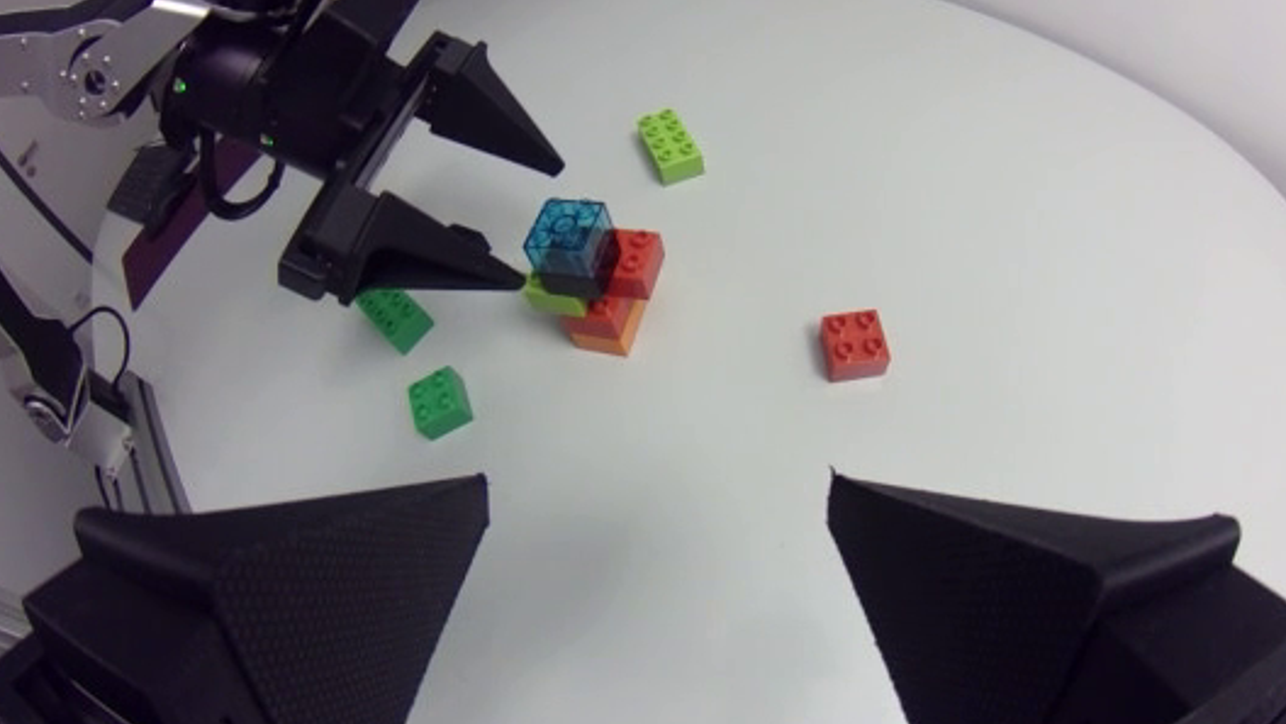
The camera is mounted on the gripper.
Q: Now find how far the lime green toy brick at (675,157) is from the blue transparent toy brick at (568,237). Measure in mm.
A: Approx. 163 mm.
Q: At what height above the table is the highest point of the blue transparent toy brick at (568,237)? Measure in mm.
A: Approx. 97 mm.
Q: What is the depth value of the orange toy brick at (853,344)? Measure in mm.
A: Approx. 276 mm.
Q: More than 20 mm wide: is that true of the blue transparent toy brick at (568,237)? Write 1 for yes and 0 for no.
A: 1
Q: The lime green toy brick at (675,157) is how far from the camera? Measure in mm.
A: Approx. 372 mm.
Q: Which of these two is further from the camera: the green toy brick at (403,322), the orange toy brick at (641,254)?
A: The green toy brick.
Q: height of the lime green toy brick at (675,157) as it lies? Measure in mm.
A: Approx. 22 mm.
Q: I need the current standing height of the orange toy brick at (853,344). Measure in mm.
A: Approx. 22 mm.
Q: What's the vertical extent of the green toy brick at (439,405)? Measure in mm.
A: Approx. 23 mm.
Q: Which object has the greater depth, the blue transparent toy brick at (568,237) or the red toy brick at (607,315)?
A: The red toy brick.
